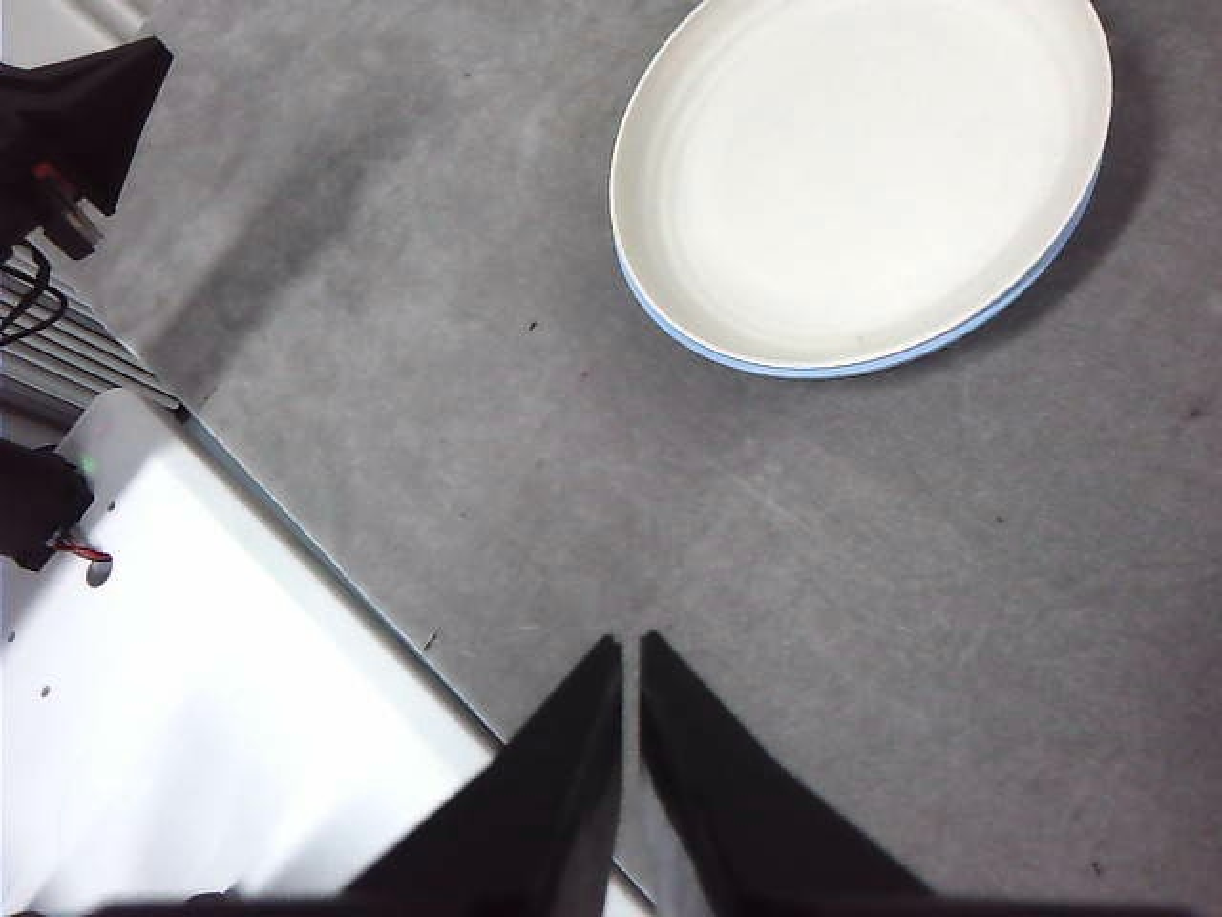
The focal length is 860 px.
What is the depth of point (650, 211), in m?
0.40
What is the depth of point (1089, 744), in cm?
27.9
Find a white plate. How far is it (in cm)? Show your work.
Pixel: (846, 176)
Endpoints: (611, 188), (1091, 188)
Apparent size = 1091 - 611 = 480 px
Physical size ≈ 19.7 cm
Distance = focal length × physical size / apparent size = 860 × 19.7 / 480 = 35.3 cm
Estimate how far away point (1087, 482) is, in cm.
30.4
